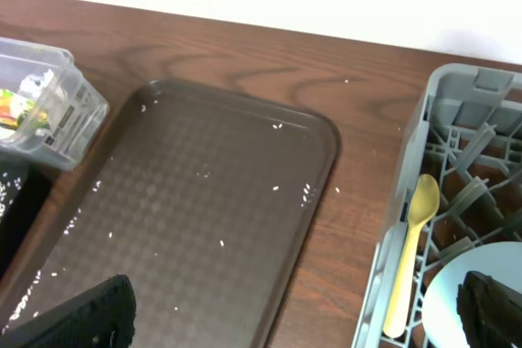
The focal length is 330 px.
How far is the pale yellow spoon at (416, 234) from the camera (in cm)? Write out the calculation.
Actual size: about 15.7 cm
Endpoints: (388, 335), (432, 177)
Apparent size = sqrt((432 - 388)^2 + (335 - 177)^2) = 164 px
Distance from the camera = focal length * actual size / apparent size = 330 * 15.7 / 164 = 31.6 cm
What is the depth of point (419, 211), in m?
0.323
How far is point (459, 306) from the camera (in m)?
0.097
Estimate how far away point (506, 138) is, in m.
0.354
